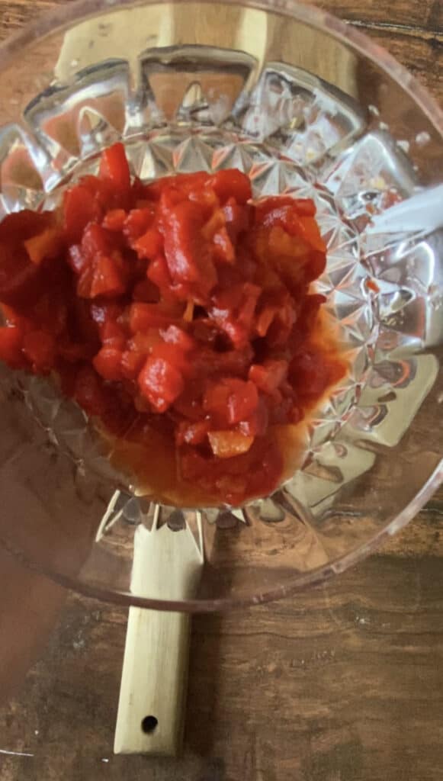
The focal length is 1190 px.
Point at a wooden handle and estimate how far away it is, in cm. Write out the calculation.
Pixel: (156, 645)
Edges: (146, 753), (168, 529)
Apparent size = sqrt((168 - 146)^2 + (753 - 529)^2) = 225 px
Actual size: about 8.4 cm
Depth = focal length * actual size / apparent size = 1190 * 8.4 / 225 = 44.4 cm
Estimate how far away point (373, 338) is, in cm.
46.2
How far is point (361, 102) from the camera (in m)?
0.450
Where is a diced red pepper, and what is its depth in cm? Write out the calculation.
Pixel: (160, 383)
Edges: (154, 357), (165, 412)
Apparent size = sqrt((165 - 154)^2 + (412 - 357)^2) = 56 px
Actual size: about 1.9 cm
Depth = focal length * actual size / apparent size = 1190 * 1.9 / 56 = 40.4 cm
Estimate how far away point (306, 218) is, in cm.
43.8
